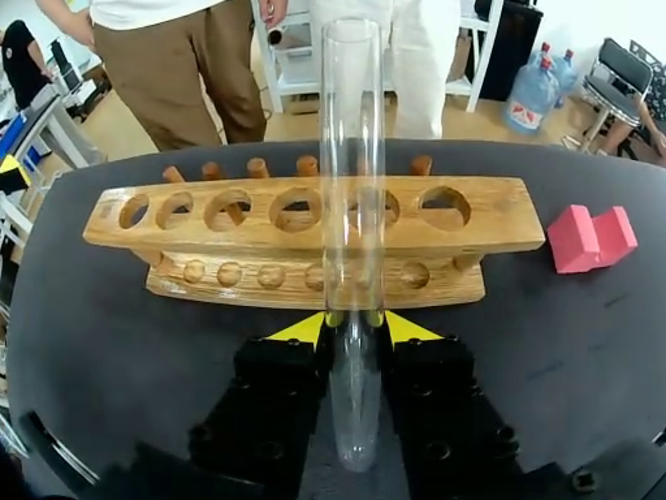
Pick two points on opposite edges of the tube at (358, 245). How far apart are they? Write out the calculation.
Actual span ≈ 1.9 cm
Opposite edges: (324, 245), (383, 245)
Span in pixels = 383 - 324 = 59 px
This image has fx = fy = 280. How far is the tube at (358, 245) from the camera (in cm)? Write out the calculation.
Distance from the camera = focal length · actual span / span in pixels = 280 · 1.9 / 59 = 9.0 cm
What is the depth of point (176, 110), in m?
0.540
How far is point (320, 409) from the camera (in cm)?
12.8
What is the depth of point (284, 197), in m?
0.112
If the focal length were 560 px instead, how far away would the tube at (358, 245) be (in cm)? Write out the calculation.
Distance from the camera = focal length · actual span / span in pixels = 560 · 1.9 / 59 = 18.0 cm
